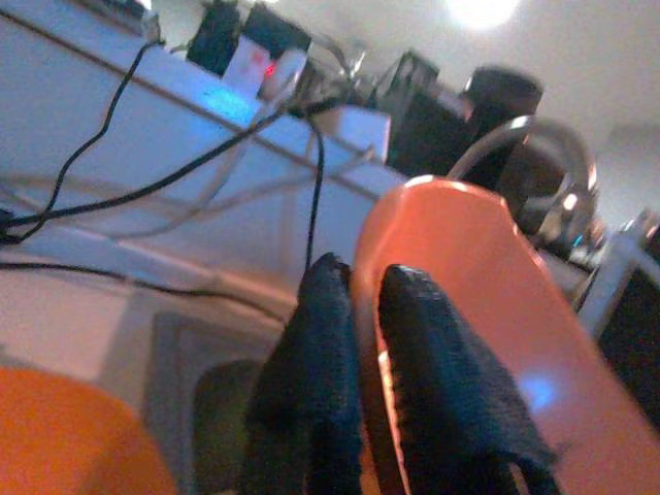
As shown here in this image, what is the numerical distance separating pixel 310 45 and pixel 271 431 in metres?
0.544

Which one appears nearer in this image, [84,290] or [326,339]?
[326,339]

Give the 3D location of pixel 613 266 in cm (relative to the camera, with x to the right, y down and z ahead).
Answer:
(40.8, 2.5, 60.9)

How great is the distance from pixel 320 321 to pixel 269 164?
432 millimetres

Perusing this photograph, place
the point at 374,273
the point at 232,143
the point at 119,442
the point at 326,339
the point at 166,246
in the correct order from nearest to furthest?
1. the point at 326,339
2. the point at 374,273
3. the point at 119,442
4. the point at 232,143
5. the point at 166,246

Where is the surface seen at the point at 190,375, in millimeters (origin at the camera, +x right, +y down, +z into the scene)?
(-118, 103, 339)

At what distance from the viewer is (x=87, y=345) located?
1.031 ft

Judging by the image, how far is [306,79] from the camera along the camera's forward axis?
1.632 feet

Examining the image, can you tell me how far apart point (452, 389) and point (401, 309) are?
0.021 metres

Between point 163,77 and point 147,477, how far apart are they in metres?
0.347

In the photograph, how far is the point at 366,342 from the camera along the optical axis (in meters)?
0.079

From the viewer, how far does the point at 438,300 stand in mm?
78

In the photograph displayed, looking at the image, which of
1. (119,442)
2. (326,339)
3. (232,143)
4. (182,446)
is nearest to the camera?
(326,339)

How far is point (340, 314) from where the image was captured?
73 millimetres

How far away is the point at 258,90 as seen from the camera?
49.6cm

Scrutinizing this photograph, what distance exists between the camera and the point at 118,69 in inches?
15.31

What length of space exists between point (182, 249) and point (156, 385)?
0.666 ft

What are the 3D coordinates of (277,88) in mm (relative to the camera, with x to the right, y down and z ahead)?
(-65, -183, 470)

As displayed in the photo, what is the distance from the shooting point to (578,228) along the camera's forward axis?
0.343 meters

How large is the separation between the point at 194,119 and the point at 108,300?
0.661ft

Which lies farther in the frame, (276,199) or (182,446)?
(276,199)

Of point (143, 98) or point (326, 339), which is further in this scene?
point (143, 98)

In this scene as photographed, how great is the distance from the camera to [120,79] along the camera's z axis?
1.308ft
